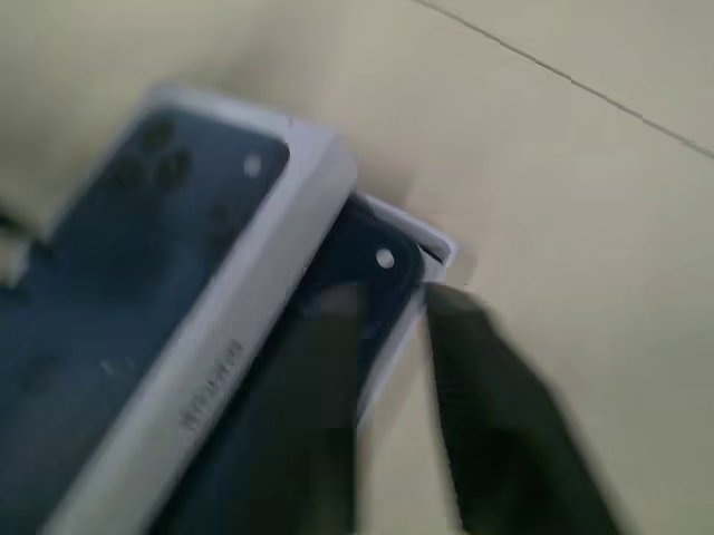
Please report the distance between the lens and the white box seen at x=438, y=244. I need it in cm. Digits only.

17.2

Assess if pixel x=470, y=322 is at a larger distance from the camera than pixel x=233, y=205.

no

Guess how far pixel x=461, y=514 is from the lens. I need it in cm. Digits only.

7.0

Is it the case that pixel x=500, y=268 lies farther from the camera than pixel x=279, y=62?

no

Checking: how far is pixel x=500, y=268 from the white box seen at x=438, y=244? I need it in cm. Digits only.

2.8

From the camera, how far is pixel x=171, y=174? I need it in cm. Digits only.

16.1

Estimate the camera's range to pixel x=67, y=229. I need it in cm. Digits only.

16.5

